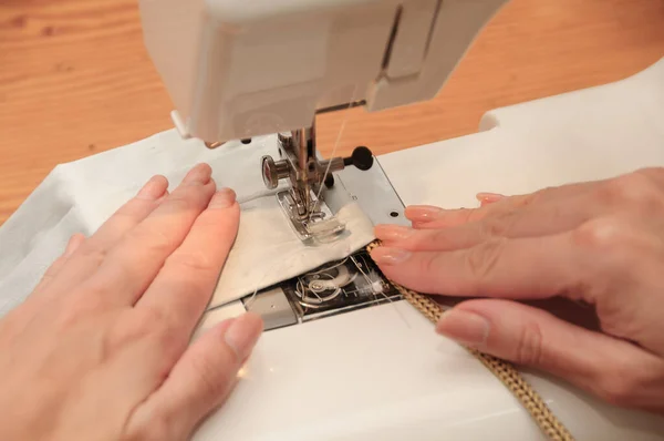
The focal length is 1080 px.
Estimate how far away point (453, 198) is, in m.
0.43
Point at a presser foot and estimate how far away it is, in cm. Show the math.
Position in the image: (311, 222)
Edges: (277, 200), (340, 236)
Size in pixels = sqrt((340 - 277)^2 + (236 - 200)^2) = 73 px
Physical size: about 2.7 cm
Depth = focal length * physical size / size in pixels = 1080 * 2.7 / 73 = 39.9 cm
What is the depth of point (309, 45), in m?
0.32
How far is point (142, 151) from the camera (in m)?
0.45
